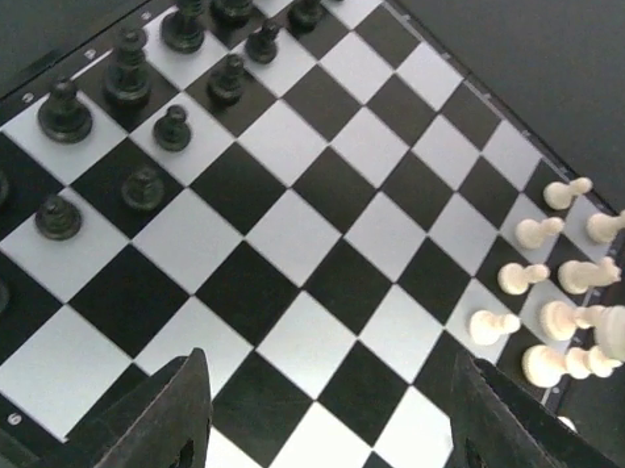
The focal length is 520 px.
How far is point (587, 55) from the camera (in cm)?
37.3
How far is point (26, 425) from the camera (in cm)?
16.8
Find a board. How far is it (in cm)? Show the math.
Pixel: (329, 237)
Opposite edges: (41, 67), (450, 465)
Apparent size = sqrt((450 - 41)^2 + (465 - 67)^2) = 571 px
Real size ≈ 23.7 cm
Distance from the camera = focal length * real size / apparent size = 520 * 23.7 / 571 = 21.6 cm
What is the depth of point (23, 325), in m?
0.176
